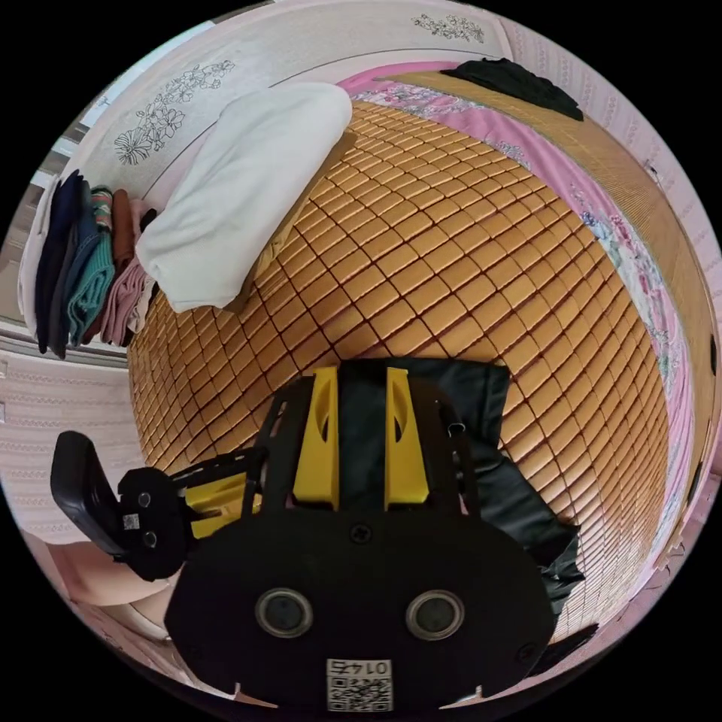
the spot at (444,232) depth value - 20.0cm
distance camera to the spot at (416,256) - 20.4cm
Euclidean distance the spot at (416,256) to the spot at (487,218) - 11.2cm
estimated depth of the spot at (368,415) - 20.3cm
lens-to-spot at (204,253) distance - 15.5cm
est. distance the spot at (204,253) to the spot at (313,214) - 15.4cm
far object the spot at (313,214) vs the spot at (487,218) - The spot at (313,214)
